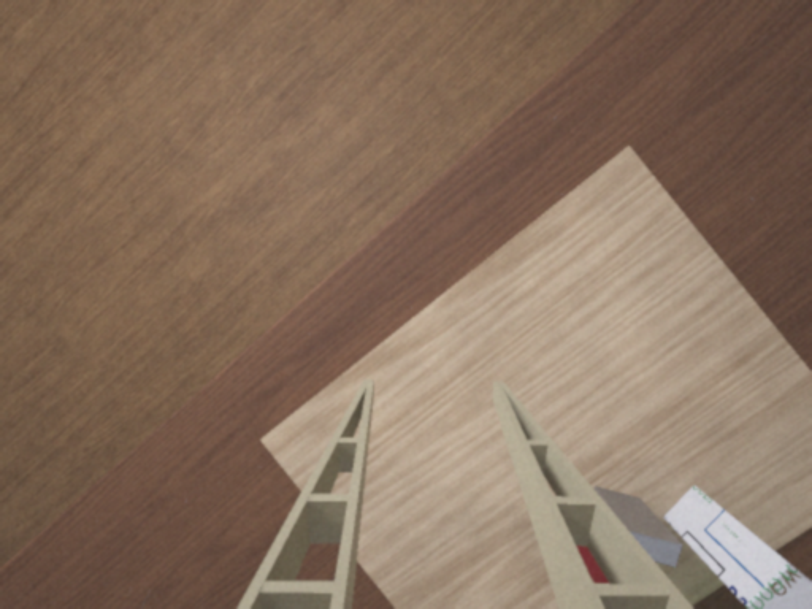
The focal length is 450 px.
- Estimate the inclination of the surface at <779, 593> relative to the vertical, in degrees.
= 90
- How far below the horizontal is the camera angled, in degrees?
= 84
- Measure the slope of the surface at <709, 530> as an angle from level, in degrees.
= 90
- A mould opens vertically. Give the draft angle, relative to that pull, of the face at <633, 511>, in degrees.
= 0
